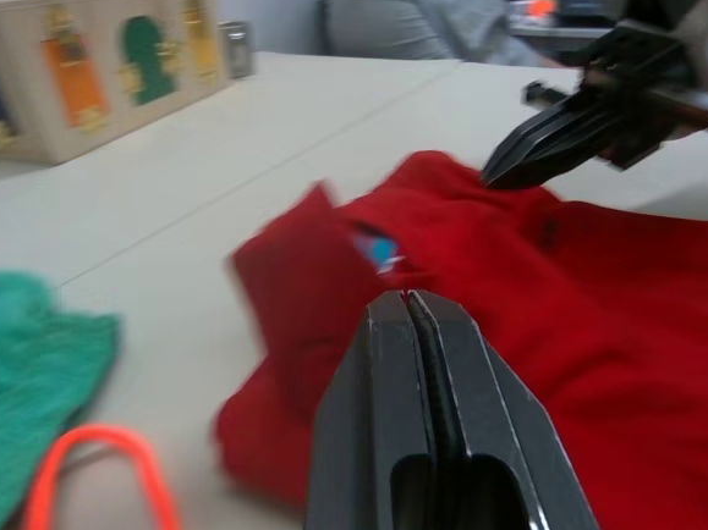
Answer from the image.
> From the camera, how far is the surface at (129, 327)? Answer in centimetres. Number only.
22.8
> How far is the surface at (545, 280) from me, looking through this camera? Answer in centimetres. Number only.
19.6
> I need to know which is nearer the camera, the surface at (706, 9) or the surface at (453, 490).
surface at (453, 490)
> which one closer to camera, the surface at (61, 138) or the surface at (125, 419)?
surface at (125, 419)
